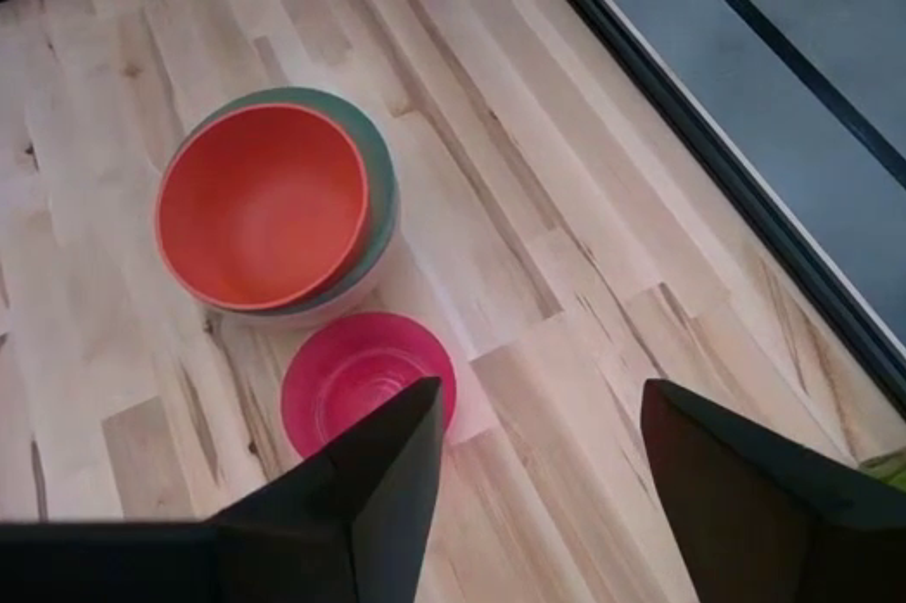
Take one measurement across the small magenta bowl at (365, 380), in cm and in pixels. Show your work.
Actual size ≈ 11.9 cm
Edges: (282, 394), (451, 364)
Size in the image = √((451 − 282)² + (394 − 364)²) = 172 px
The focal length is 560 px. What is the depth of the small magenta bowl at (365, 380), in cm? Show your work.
Distance = focal length × actual size ÷ size in the image = 560 × 11.9 ÷ 172 = 38.7 cm
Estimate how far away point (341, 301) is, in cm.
40.3
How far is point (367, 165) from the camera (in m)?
0.39
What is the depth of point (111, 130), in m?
0.52
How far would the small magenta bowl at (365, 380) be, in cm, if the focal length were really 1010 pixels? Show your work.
Distance = focal length × actual size ÷ size in the image = 1010 × 11.9 ÷ 172 = 69.9 cm
